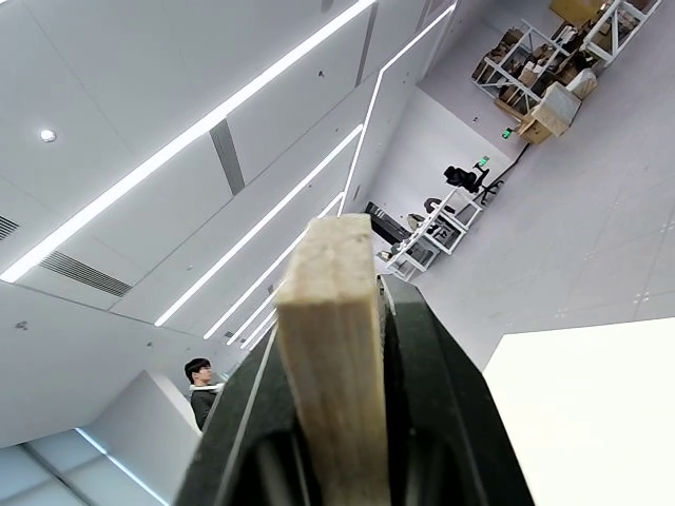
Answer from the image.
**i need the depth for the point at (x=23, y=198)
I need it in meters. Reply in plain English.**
I'd estimate 1.848 metres.

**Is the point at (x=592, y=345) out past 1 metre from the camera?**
No

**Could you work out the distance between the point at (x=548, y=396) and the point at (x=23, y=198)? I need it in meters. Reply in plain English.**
About 2.660 metres, straight-line.

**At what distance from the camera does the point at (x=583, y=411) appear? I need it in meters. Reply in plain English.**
Close to 0.468 metres.

